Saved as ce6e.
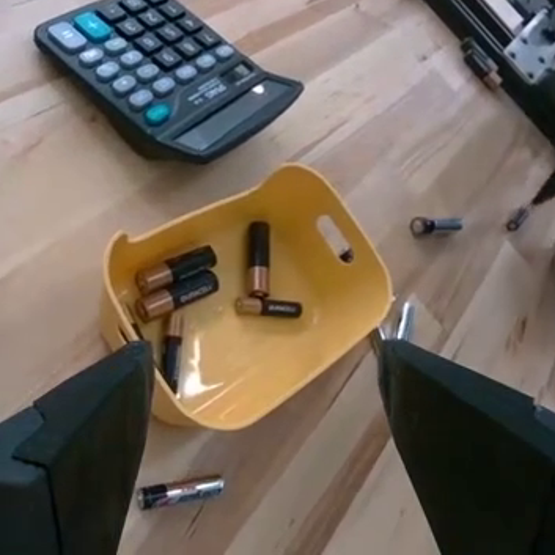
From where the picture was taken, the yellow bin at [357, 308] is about 29.9 cm away.
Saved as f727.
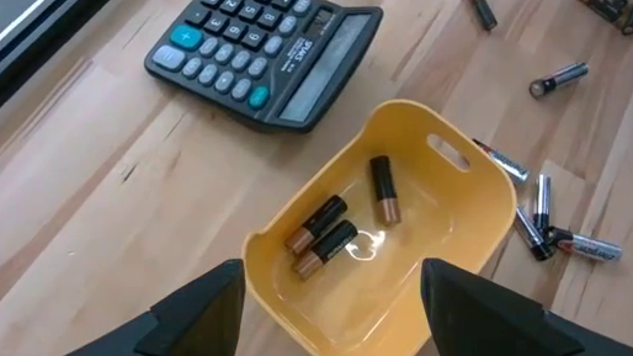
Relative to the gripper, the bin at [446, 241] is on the right.
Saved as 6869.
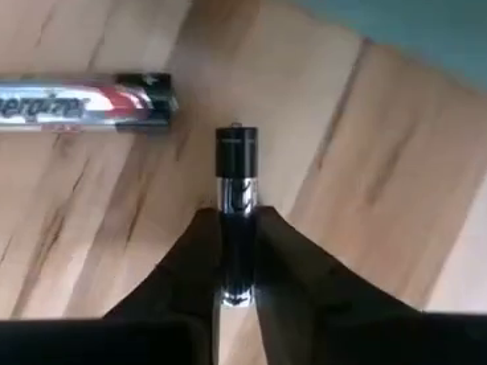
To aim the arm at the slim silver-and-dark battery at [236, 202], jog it 0.2 cm left and 1.4 cm up.
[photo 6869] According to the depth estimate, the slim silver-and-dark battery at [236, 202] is 9.2 cm from the camera.
